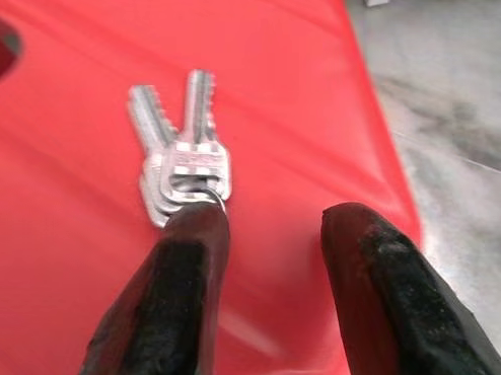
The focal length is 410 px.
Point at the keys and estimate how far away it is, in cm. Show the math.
Location: (181, 162)
Opposite edges: (145, 155), (218, 139)
Span in the image = sqrt((218 - 145)**2 + (155 - 139)**2) = 75 px
True span ~ 2.3 cm
Depth = focal length * true span / span in the image = 410 * 2.3 / 75 = 12.6 cm
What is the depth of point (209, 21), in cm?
14.5
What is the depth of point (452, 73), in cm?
64.3
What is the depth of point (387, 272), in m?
0.065
